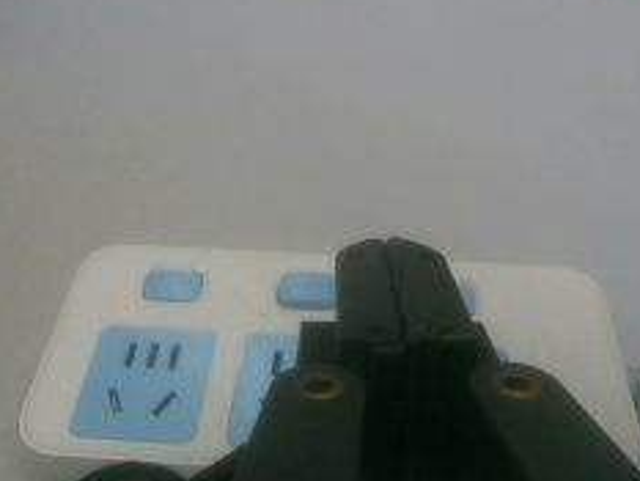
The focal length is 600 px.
| depth to the spot at pixel column 103, row 20 | 33.5 centimetres. |
| the spot at pixel column 111, row 6 → the spot at pixel column 394, row 471 length | 33.7 centimetres. |
| closer to camera (the spot at pixel column 94, row 460 vs the spot at pixel column 111, row 6) | The spot at pixel column 94, row 460. |
| more remote of the spot at pixel column 572, row 116 and the spot at pixel column 429, row 408 | The spot at pixel column 572, row 116. |
| direct distance the spot at pixel column 94, row 460–the spot at pixel column 572, row 116 | 24.9 centimetres. |
| the spot at pixel column 394, row 471 distance to camera | 8.0 centimetres. |
| distance camera to the spot at pixel column 196, row 50 | 31.6 centimetres. |
| spatial distance the spot at pixel column 429, row 408 to the spot at pixel column 103, row 20 | 32.4 centimetres. |
